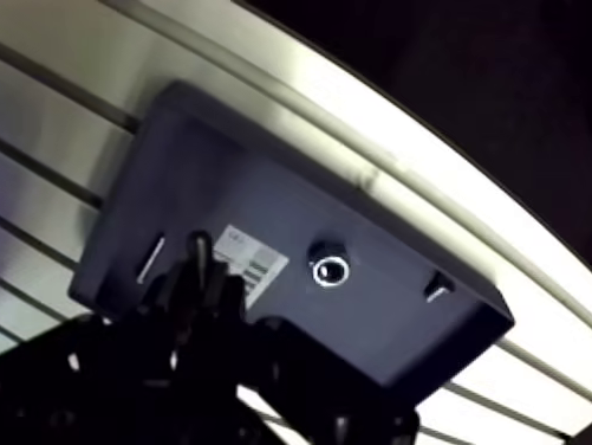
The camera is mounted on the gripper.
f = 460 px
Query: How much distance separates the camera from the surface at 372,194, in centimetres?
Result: 22.0
